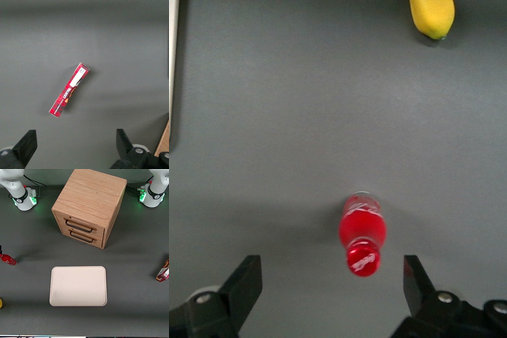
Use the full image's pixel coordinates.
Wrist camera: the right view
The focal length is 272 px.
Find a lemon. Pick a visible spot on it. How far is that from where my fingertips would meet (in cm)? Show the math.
Where the fingertips would meet: pixel (329, 262), depth ≈ 15.5 cm
Lemon: pixel (433, 17), depth ≈ 33.7 cm
Ahead = object depth - fingertip depth = 33.7 - 15.5 = 18.2 cm
Right of the fingertips ≈ 11.9 cm
Down from the fingertips ≈ -24.4 cm
Straight-line distance = √(ahead² + right² + down²) = √(18.2² + 11.9² + (-24.4)²) = 32.7 cm
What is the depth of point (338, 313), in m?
0.413
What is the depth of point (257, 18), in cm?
38.5
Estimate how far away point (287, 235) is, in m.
0.406
